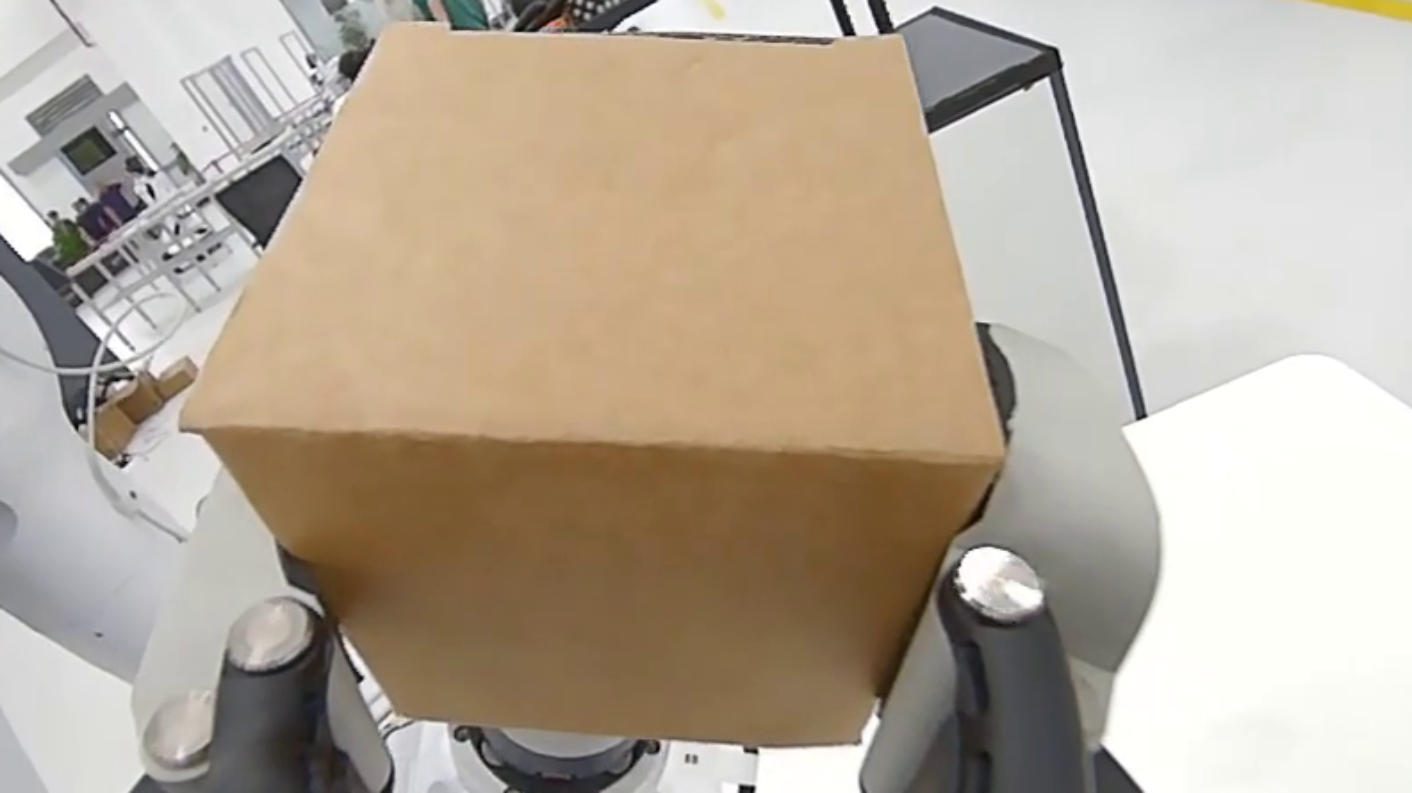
### farther from camera: the tabletop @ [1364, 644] or the carton?
The tabletop

### To pick up the carton, how wide is it across in centimetres?
Roughly 7.7 cm

### Judging from the image, how far is the tabletop from the carton @ [617, 416] in centimetres?
Roughly 63.7 cm

